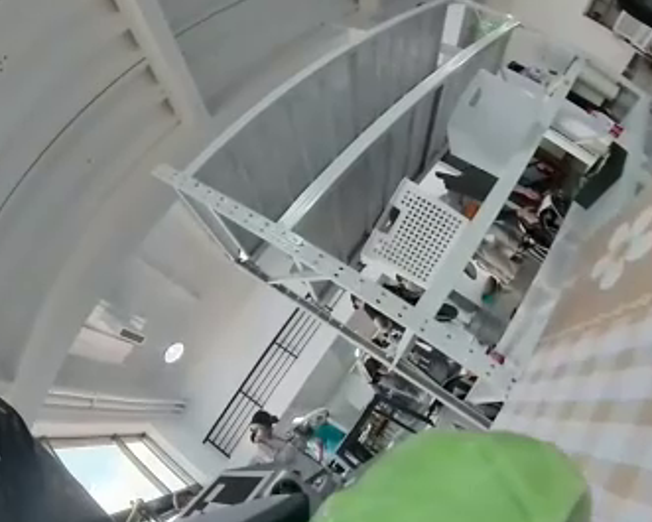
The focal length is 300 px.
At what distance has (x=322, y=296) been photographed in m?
1.26

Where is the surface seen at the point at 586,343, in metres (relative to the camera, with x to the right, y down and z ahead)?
(0.390, 0.100, 0.336)

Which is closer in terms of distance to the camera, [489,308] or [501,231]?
[501,231]

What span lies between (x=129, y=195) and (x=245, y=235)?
0.93m

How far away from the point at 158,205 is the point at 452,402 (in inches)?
75.09

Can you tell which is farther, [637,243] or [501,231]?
[501,231]

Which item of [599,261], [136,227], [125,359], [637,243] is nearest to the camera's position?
[637,243]

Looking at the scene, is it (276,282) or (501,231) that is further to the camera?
(501,231)

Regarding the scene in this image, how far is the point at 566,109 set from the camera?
1635 millimetres

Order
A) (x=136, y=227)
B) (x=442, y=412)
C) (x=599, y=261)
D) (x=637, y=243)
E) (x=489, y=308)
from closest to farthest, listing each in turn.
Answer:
(x=637, y=243), (x=599, y=261), (x=442, y=412), (x=136, y=227), (x=489, y=308)

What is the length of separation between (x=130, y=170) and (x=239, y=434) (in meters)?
5.98

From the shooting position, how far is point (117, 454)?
13.563 ft

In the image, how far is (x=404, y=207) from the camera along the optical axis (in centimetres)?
80.1

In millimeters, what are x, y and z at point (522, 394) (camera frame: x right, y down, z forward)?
(357, 225, 425)

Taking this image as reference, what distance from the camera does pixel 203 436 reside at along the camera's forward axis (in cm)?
583.8

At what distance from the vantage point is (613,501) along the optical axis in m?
0.12

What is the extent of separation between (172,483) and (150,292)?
3.53 m

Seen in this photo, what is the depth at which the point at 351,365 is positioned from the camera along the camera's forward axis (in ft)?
20.40

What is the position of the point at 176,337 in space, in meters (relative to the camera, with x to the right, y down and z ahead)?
(-3.301, 1.512, 6.123)

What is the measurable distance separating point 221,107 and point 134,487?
5.46 m

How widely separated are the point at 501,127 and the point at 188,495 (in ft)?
20.54

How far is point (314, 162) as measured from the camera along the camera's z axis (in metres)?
1.52

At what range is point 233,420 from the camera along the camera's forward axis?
592.5 cm
